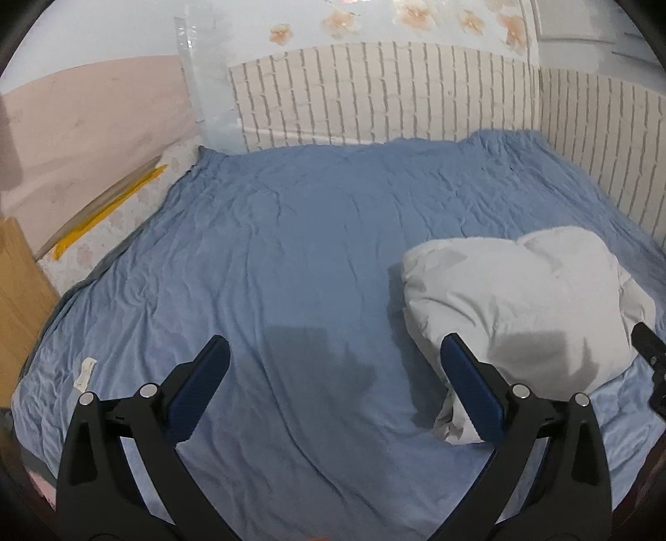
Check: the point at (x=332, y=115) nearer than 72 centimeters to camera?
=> No
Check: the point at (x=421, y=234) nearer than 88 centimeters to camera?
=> Yes
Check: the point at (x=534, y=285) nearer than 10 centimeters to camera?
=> No
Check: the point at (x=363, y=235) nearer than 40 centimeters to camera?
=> No
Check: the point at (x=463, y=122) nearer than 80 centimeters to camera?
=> No
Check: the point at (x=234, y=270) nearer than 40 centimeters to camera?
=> No
